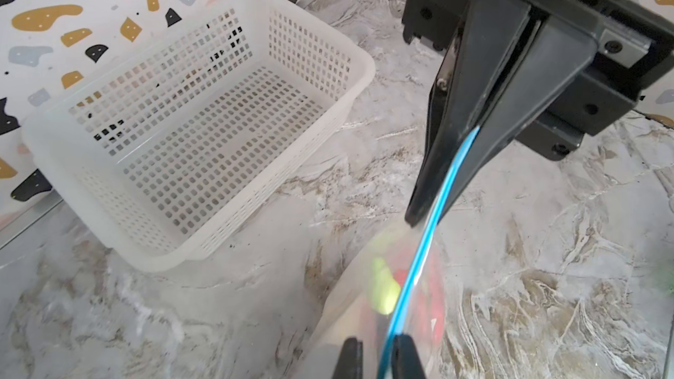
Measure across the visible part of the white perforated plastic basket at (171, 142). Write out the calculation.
Actual span ≈ 35.3 cm
Opposite edges: (81, 217), (314, 17)
Span in pixels = sqrt((314 - 81)^2 + (217 - 17)^2) = 307 px
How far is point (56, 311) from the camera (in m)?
0.40
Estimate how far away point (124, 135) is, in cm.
48.3
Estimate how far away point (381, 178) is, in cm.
50.2
